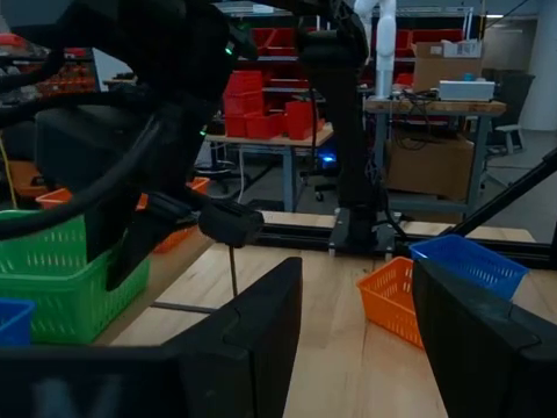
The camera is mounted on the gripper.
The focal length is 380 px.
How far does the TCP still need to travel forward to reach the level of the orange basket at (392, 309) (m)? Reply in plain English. The approach depth from the fingertips to the orange basket at (392, 309) is about 0.326 meters.
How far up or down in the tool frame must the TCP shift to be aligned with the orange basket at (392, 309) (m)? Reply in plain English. In the gripper frame, the vertical correction needed to align with the orange basket at (392, 309) is 0.233 meters down.
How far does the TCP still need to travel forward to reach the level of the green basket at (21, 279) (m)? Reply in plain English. The approach depth from the fingertips to the green basket at (21, 279) is about 0.126 meters.
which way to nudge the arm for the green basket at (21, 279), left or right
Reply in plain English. Aligning the TCP with the green basket at (21, 279) requires a shift to the left.
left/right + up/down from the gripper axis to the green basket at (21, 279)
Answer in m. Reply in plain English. In the gripper frame, pointing the fingers straight at the green basket at (21, 279) calls for a shift of 0.221 meters left and 0.074 meters down.
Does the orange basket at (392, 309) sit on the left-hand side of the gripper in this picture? nope
